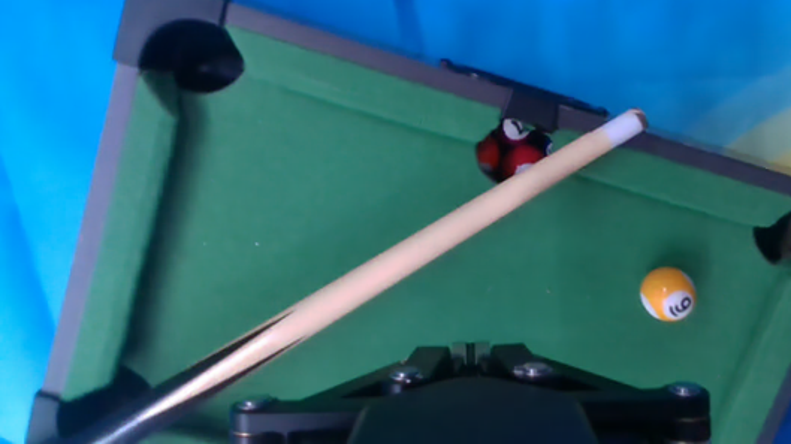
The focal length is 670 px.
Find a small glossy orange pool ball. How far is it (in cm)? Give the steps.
Location: (669, 295)
Opposite edges: (640, 294), (696, 294)
Span in pixels = 696 - 640 = 56 px
True span ~ 2.5 cm
Depth = focal length * true span / span in pixels = 670 * 2.5 / 56 = 29.9 cm
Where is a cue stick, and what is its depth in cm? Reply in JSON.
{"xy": [157, 408], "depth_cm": 30.4}
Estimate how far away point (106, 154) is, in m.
0.287
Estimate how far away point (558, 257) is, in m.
0.332
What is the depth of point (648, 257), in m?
0.336
